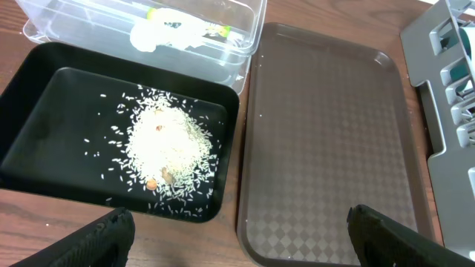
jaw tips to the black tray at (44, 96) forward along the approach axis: 24cm.
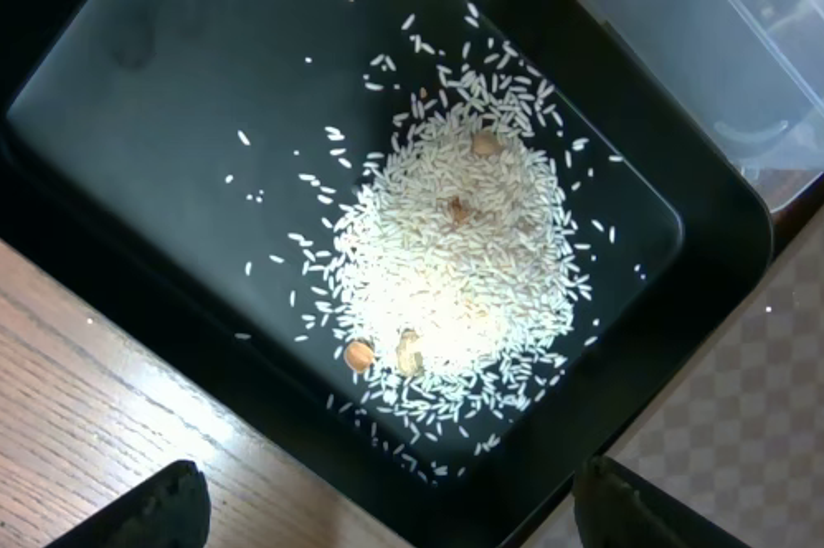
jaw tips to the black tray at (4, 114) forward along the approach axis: 15cm.
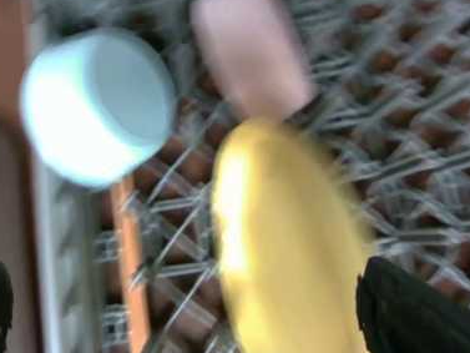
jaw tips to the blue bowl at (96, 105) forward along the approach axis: 18cm.
